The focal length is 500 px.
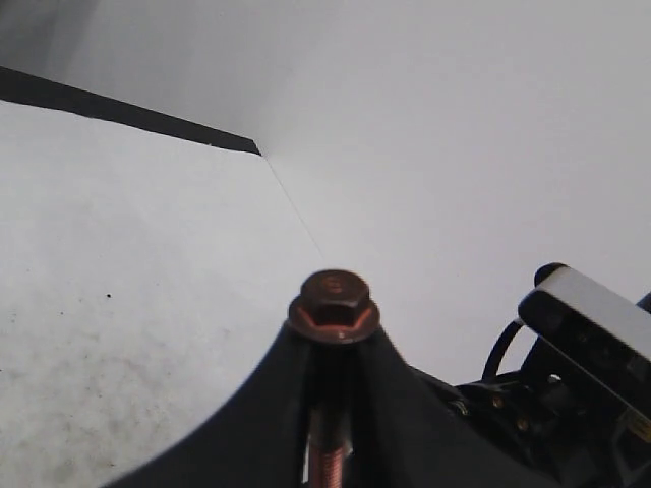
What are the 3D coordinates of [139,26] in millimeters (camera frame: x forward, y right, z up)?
(1068, -394, 412)

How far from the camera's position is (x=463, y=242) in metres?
0.776

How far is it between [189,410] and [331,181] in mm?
512

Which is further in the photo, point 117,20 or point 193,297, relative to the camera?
point 117,20

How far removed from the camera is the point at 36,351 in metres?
0.368

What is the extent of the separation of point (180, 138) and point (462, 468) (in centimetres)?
71.7

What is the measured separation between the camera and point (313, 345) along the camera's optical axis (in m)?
0.102

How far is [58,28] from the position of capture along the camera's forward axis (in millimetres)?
1182

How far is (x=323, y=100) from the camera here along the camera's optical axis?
884mm

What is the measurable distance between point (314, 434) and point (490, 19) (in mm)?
749

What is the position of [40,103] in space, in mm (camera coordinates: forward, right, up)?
(529, -299, 124)

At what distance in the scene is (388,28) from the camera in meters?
0.819

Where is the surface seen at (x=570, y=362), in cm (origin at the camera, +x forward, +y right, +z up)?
(21.2, 10.2, -5.9)

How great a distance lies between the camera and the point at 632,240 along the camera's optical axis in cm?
66.6

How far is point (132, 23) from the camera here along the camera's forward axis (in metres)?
1.077

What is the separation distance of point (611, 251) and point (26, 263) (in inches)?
26.82

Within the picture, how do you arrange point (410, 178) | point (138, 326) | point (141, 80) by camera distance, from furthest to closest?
point (141, 80) → point (410, 178) → point (138, 326)

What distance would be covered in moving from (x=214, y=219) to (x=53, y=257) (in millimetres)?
256

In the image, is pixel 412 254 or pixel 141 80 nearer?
pixel 412 254

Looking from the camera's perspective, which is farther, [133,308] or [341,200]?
[341,200]

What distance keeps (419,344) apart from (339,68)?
483 millimetres

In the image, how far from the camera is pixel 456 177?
77.7 centimetres

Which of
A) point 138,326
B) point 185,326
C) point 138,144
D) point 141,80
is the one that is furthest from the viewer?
point 141,80
